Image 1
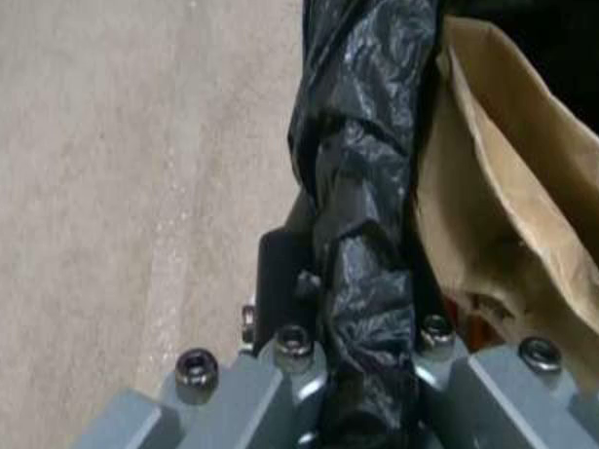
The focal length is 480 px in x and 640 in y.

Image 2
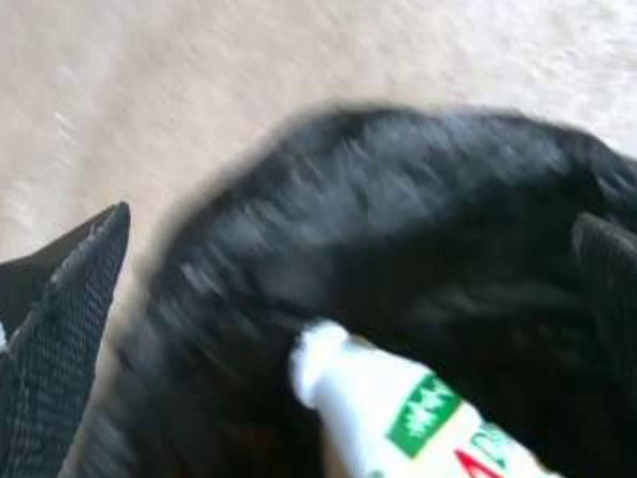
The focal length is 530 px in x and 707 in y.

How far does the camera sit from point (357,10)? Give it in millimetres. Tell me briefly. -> Roughly 578 mm.
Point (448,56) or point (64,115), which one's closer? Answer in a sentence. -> Pretty sure it's point (64,115).
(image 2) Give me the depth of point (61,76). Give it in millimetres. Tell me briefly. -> Around 505 mm.
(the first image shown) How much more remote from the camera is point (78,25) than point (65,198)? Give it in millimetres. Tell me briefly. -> 136 mm behind.
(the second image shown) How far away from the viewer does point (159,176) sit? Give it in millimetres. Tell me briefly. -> 476 mm, roughly.
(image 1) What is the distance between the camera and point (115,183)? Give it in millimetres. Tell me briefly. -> Estimated at 615 mm.
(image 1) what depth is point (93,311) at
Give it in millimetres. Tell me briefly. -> Roughly 549 mm from the viewpoint.
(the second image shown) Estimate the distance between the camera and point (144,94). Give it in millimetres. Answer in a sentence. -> I'd estimate 507 mm.
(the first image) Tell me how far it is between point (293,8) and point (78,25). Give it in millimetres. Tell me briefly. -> Around 369 mm, point to point.
